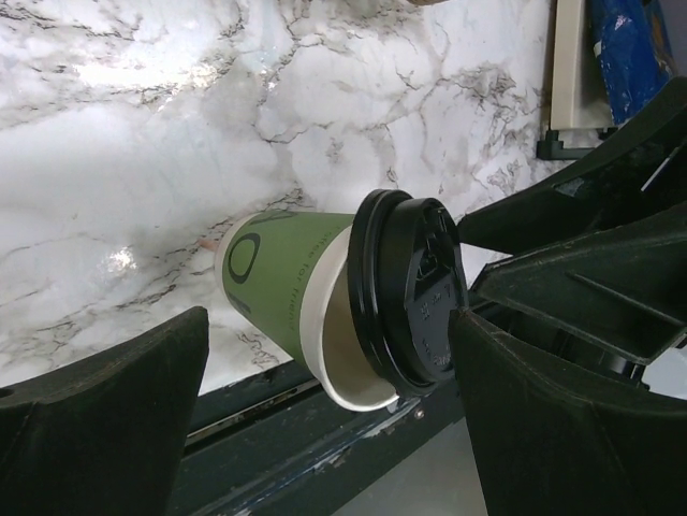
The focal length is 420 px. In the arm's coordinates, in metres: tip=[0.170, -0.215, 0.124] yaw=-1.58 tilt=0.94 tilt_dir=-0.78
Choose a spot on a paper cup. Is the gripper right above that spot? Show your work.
Paper cup: pixel (280, 260)
Where the gripper would land: (310, 309)
Gap right in the picture ≈ 0.009 m (measured in the arm's xy plane; from this camera angle, the point appears left of the landing spot)
Gap up in the picture ≈ 0.011 m
Picture right, in the arm's axes = (cos(yaw), sin(yaw)) = (cos(-1.58), sin(-1.58)) = (-0.009, -1.000)
Picture up, in the arm's axes = (-sin(yaw), cos(yaw)) = (1.000, -0.009)
Move = gap right * picture right + gap up * picture up = 0.009 * (-0.009, -1.000) + 0.011 * (1.000, -0.009) = (0.011, -0.009) m
Target = tip + move = (0.170, -0.215) + (0.011, -0.009) = (0.181, -0.224) m
Length of the move = sqrt(0.011^2 + (-0.009)^2) = 0.014 m
Lined up (within 0.02 m)? 0.014 < 0.02, so yes
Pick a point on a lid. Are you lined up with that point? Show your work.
Lid: pixel (406, 276)
Where the gripper would land: (310, 309)
Gap right in the picture ≈ 0.022 m
Gap up in the picture ≈ 0.013 m
Picture right, in the arm's axes = (cos(yaw), sin(yaw)) = (cos(-1.58), sin(-1.58)) = (-0.009, -1.000)
Picture up, in the arm's axes = (-sin(yaw), cos(yaw)) = (1.000, -0.009)
Move = gap right * picture right + gap up * picture up = 0.022 * (-0.009, -1.000) + 0.013 * (1.000, -0.009) = (0.013, -0.022) m
Target = tip + move = (0.170, -0.215) + (0.013, -0.022) = (0.183, -0.237) m
Length of the move = sqrt(0.013^2 + (-0.022)^2) = 0.026 m
Lined up (within 0.02 m)? 0.026 >= 0.02, so no
